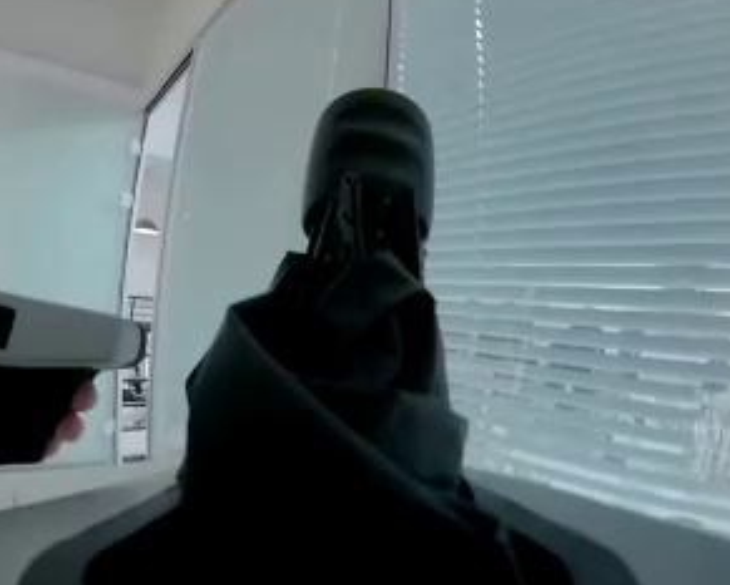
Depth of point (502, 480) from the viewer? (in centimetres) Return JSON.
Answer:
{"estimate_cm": 44.5}
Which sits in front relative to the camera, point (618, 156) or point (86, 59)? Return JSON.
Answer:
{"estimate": "point (618, 156)"}
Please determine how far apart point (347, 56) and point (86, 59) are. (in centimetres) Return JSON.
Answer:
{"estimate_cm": 231.4}
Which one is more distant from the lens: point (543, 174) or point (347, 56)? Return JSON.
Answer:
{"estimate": "point (347, 56)"}
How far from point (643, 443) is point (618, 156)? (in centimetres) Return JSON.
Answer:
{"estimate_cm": 31.4}
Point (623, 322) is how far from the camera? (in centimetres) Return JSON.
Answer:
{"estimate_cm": 36.5}
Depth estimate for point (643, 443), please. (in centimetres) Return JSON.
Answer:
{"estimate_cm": 33.8}
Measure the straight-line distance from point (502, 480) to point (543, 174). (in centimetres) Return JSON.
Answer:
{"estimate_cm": 39.0}
